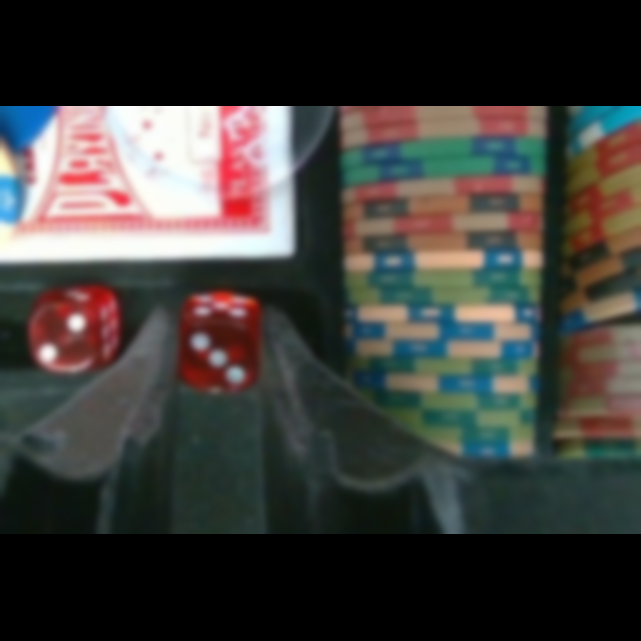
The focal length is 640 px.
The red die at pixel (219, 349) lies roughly 11 millimetres from the fingertips.
